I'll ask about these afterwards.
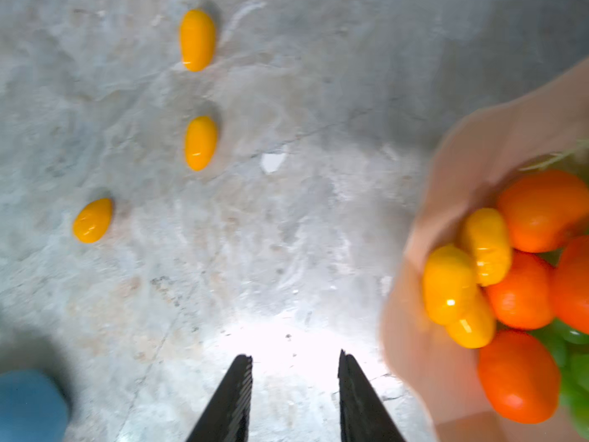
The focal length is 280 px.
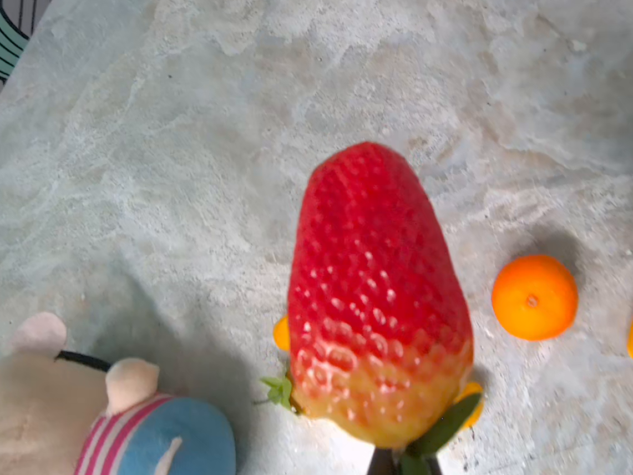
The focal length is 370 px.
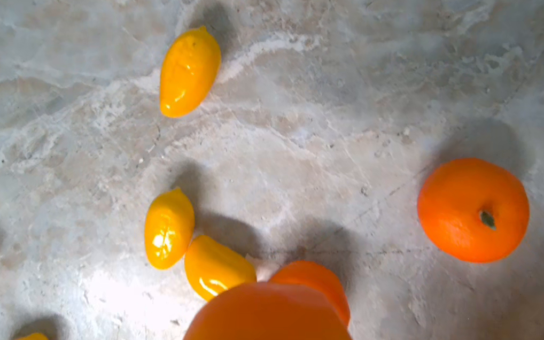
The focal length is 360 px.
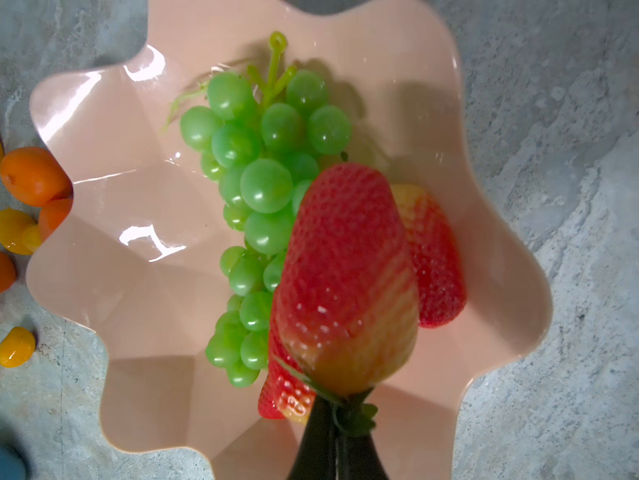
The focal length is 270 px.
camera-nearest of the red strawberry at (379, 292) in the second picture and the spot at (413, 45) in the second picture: The red strawberry at (379, 292) in the second picture
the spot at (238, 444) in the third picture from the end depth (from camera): 280 mm
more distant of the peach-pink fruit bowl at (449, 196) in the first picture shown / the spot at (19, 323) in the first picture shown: The spot at (19, 323) in the first picture shown
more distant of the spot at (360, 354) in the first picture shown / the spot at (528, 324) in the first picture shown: The spot at (360, 354) in the first picture shown
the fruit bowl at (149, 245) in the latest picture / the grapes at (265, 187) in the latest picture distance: 135 mm
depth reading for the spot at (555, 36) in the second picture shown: 192 mm
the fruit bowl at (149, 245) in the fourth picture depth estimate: 188 mm
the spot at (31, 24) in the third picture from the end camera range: 423 mm
